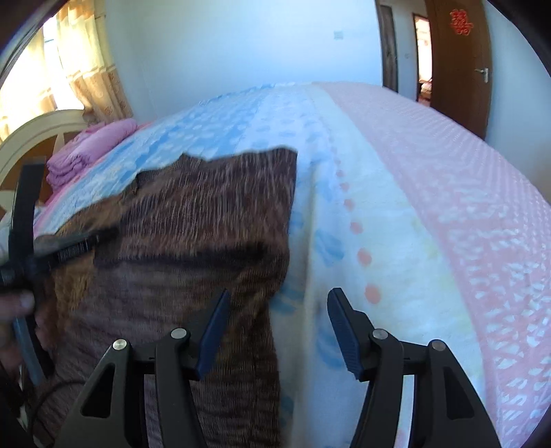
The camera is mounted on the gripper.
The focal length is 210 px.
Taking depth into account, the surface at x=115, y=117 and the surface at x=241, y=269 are 1.892m apart.
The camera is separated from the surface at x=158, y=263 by 0.167m.
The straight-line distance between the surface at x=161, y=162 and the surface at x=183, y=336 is 0.429m.
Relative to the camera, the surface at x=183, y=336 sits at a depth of 0.070m.
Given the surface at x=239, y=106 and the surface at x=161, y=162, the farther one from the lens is the surface at x=239, y=106.
